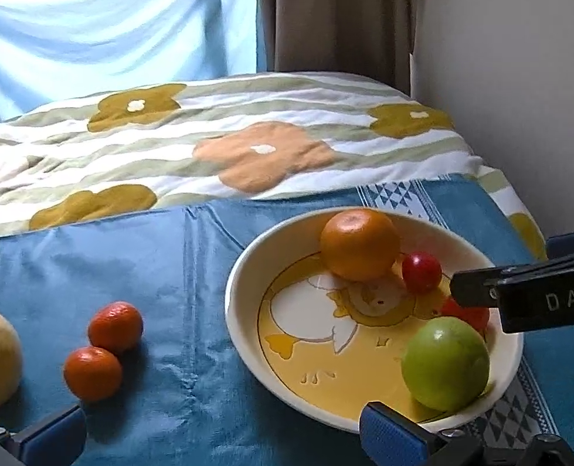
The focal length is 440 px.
What is the true 3D distance from the surface at (277, 157) to the bowl at pixel (371, 313)?
63.4 cm
Give me the depth of the surface at (277, 157).
89.8 cm
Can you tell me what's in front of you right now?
I see a bowl holding several round fruit-like items on a blue cloth, with more round items to its left and a striped, flower-patterned cover behind.
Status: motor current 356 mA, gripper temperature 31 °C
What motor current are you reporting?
356 mA
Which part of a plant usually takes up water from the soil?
The roots
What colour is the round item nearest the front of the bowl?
It is green.
Is the bowl at pixel (371, 313) more remote from the camera than the surface at (540, 220)?
no
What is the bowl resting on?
The bowl is on a blue cloth.
